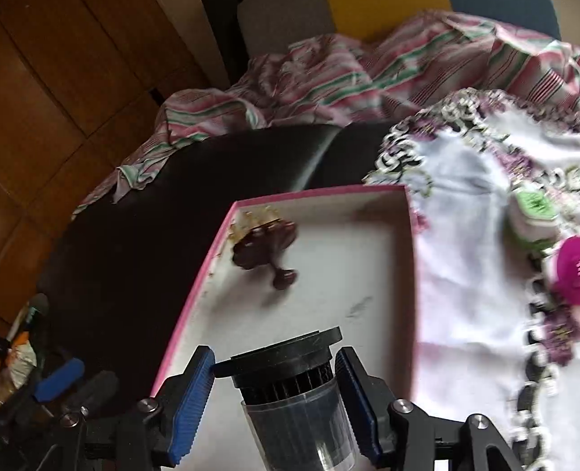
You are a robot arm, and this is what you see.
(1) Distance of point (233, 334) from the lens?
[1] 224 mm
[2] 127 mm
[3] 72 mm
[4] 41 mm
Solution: [1] 224 mm
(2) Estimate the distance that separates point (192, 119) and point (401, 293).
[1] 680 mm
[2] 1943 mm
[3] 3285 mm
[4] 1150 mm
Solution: [1] 680 mm
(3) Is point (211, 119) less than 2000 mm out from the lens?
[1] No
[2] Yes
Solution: [2] Yes
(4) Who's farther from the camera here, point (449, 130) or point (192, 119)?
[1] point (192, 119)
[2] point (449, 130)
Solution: [1] point (192, 119)
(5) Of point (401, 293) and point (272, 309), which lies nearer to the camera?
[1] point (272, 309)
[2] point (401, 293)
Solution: [2] point (401, 293)
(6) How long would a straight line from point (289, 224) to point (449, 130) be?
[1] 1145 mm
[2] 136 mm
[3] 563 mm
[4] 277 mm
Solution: [4] 277 mm
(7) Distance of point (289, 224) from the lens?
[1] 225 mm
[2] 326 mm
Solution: [1] 225 mm
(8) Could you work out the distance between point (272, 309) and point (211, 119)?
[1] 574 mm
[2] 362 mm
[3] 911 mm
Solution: [1] 574 mm
